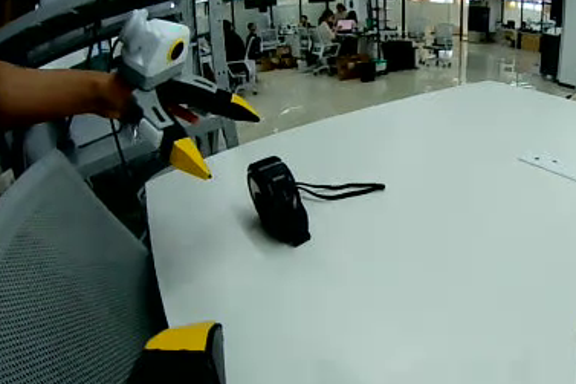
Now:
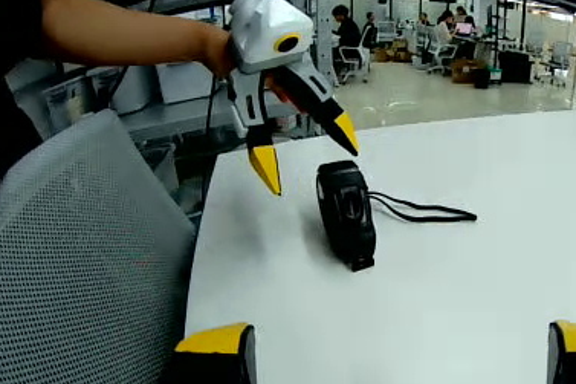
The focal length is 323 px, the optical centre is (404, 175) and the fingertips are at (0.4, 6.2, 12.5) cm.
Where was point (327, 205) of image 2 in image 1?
[262, 196]
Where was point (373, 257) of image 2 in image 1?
[309, 232]
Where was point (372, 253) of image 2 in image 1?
[306, 228]
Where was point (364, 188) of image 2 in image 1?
[290, 176]
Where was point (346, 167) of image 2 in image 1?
[271, 162]
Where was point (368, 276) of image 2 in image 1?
[308, 247]
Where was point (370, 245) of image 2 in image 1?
[304, 222]
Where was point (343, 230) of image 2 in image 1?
[278, 214]
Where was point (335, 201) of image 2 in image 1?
[269, 189]
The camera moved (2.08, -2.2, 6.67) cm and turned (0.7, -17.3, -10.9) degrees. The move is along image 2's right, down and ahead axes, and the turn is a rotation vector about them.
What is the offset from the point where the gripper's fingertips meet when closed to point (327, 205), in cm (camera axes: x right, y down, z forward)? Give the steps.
Match in image 1: (262, 196)
Lens distortion: too large to triangulate
Depth by eye: about 31.0 cm
Right of the camera: about -7.5 cm
Down from the camera: about 3.0 cm
Offset = (right, down, depth) - fingertips = (-7.5, 3.0, 31.0) - (0.4, 6.2, 12.5) = (-7.9, -3.2, 18.5) cm
Is that point where the fingertips would close? no
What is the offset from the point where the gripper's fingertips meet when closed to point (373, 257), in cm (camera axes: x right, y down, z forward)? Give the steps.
Match in image 1: (309, 232)
Lens distortion: small
With the camera's turn undone = (309, 232) rotated by (-0.7, 17.3, 10.9) degrees = (400, 224)
Shift in y = 224 - 257 = -33 px
Pixels from centre = 224 - 175 = 49 px
Depth = (focal length * move down - pixels from centre * move ahead) / shift = (323 * (-2.2) - 49 * 6.67) / (-33) = (-710.6 - 326.83) / (-33) = -1037.43 / (-33) = 31.4 cm
Right of the camera: about -3.1 cm
Down from the camera: about 8.2 cm
Offset = (right, down, depth) - fingertips = (-3.1, 8.2, 31.4) - (0.4, 6.2, 12.5) = (-3.5, 2.0, 18.9) cm
Is that point where the fingertips would close? no
